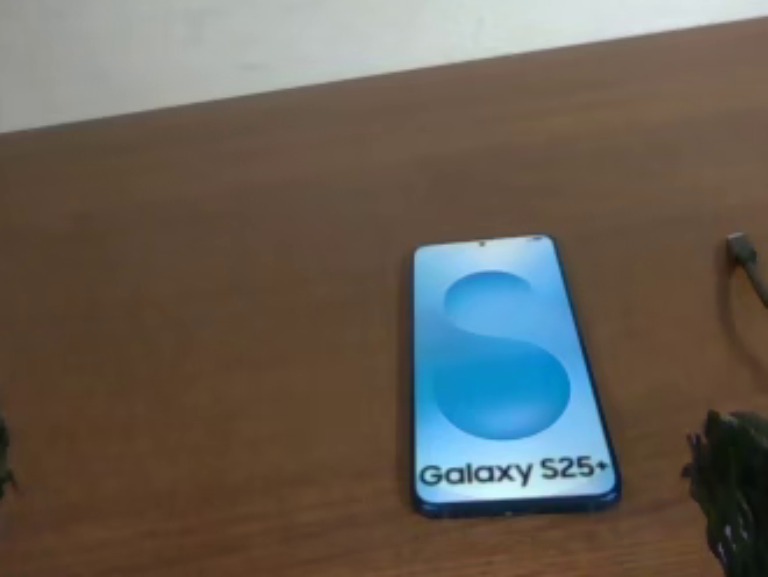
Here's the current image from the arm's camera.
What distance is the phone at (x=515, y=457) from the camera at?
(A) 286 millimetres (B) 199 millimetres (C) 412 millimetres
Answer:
(A) 286 millimetres
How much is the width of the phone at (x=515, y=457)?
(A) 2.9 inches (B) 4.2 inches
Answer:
(A) 2.9 inches
